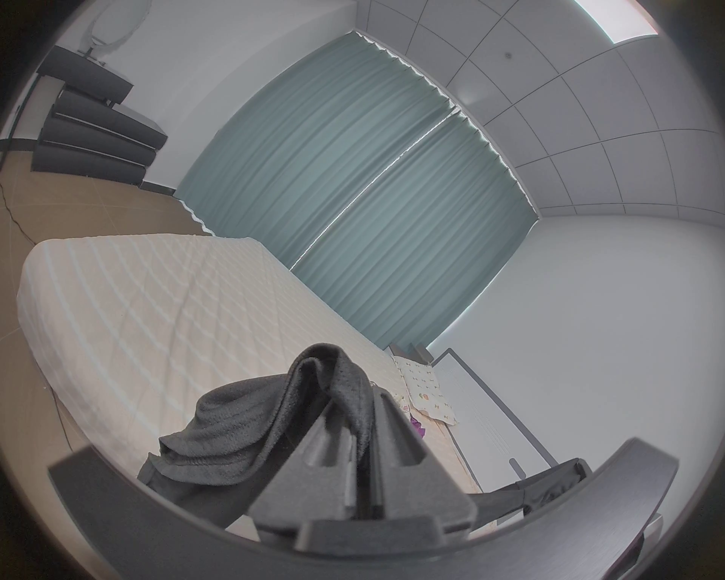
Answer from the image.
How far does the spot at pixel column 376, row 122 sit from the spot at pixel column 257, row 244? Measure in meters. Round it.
1.6

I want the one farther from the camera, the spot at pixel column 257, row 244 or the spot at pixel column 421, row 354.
spot at pixel column 421, row 354

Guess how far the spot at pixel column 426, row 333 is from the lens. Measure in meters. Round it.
2.2

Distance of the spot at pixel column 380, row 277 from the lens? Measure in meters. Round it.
1.9

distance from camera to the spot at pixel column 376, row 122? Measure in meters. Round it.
1.6

